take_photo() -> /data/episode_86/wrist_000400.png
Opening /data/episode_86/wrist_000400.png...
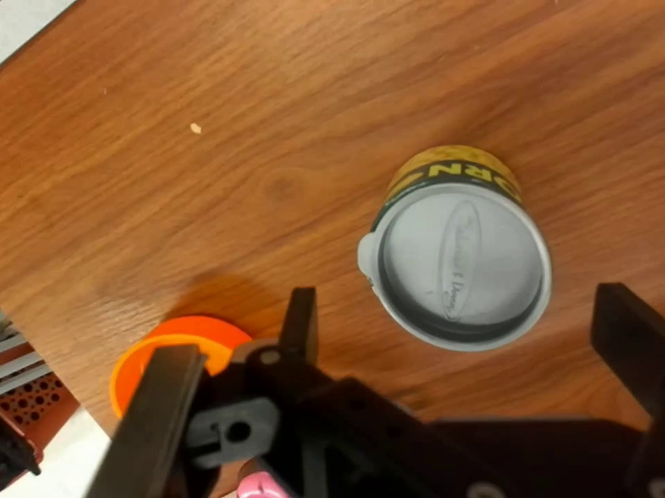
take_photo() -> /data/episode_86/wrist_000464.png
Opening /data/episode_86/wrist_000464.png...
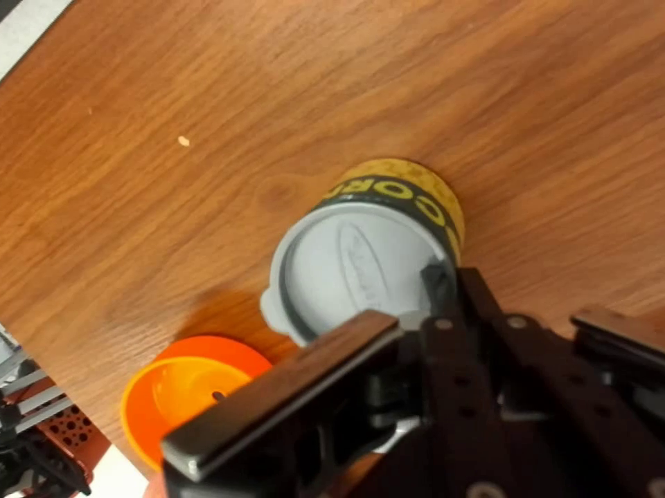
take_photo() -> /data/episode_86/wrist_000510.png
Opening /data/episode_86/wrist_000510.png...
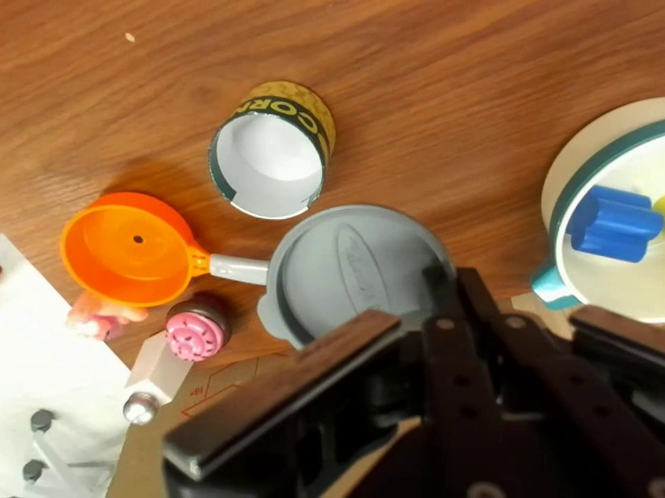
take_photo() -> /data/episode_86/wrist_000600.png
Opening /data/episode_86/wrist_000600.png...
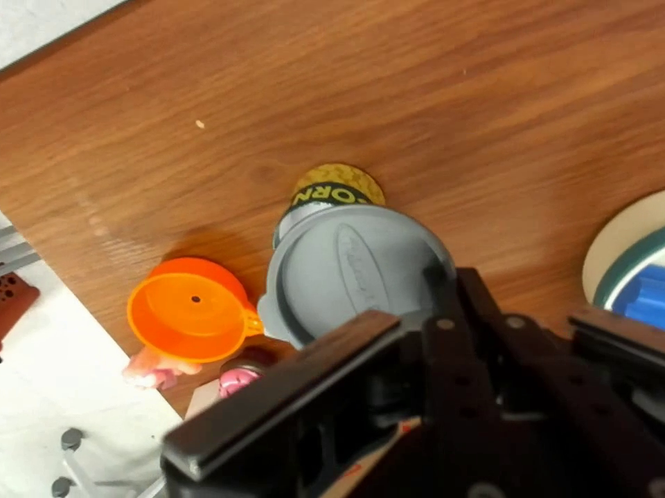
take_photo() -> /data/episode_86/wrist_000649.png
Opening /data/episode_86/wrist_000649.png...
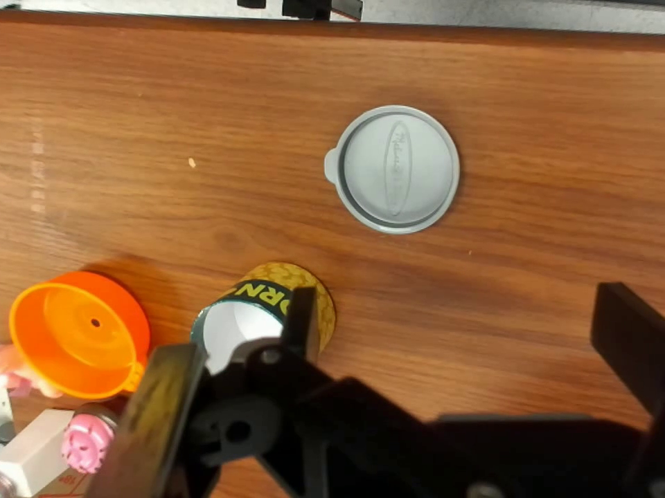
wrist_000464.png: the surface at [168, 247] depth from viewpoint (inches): 10.4
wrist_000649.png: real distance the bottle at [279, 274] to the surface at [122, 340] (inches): 5.6
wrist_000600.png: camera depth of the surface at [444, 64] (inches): 11.1
